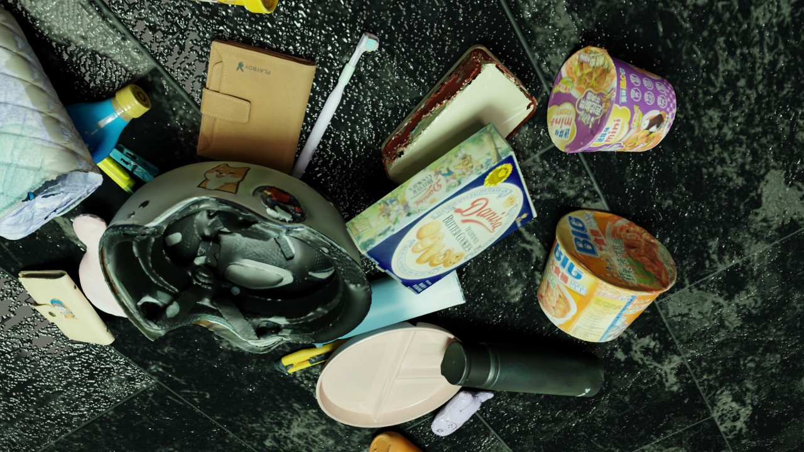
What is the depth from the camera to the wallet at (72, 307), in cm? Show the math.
Edges: (18, 273), (113, 341)
Physical size across the view ≈ 14.6 cm
Size in pixels = √((113 − 18)² + (341 − 273)²) = 117 px
Focal length ≈ 580 px
Distance from the camera = focal length × physical size ÷ size in pixels = 580 × 14.6 ÷ 117 = 72.4 cm
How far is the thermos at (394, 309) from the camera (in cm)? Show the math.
Edges: (339, 338), (465, 300)
Physical size across the view ≈ 17.4 cm
Size in pixels = √((465 − 339)² + (338 − 300)²) = 132 px
Distance from the camera = focal length × physical size ÷ size in pixels = 580 × 17.4 ÷ 132 = 76.5 cm
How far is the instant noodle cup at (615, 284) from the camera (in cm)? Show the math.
Edges: (542, 277), (676, 277)
Physical size across the view ≈ 17.1 cm
Size in pixels = 676 − 542 = 134 px
Distance from the camera = focal length × physical size ÷ size in pixels = 580 × 17.1 ÷ 134 = 74.0 cm
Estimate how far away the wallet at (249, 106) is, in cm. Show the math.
Edges: (262, 48), (240, 161)
Physical size across the view ≈ 12.4 cm
Size in pixels = √((262 − 240)² + (161 − 48)²) = 115 px
Distance from the camera = focal length × physical size ÷ size in pixels = 580 × 12.4 ÷ 115 = 62.5 cm
